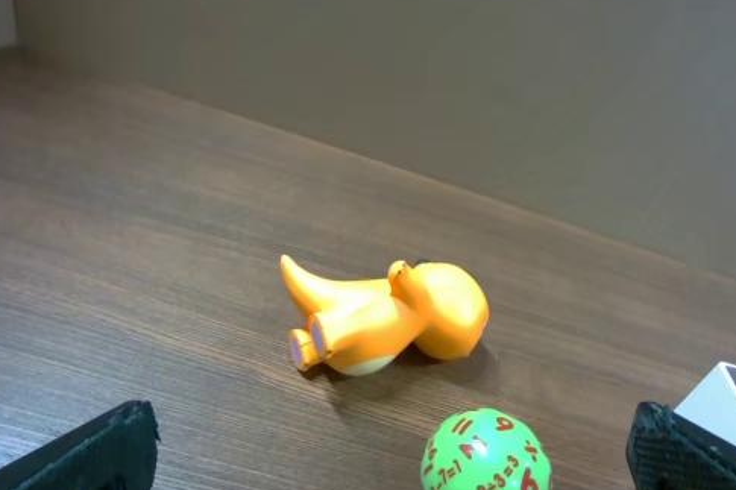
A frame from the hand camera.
Along the approach direction, how far must the gripper still advance to reach the green ball? Use a full sentence. -> The fingertips would draw even with the green ball after a forward move of 3.3 inches.
Left or right of the claw is the green ball? Use a full sentence. -> In the photo, the green ball is found to the right of the gripper.
Looking at the wrist feed, should the fingers be moved up or down to point at the green ball? Use a full sentence. -> Pointing the TCP at the green ball means moving it in the image down.
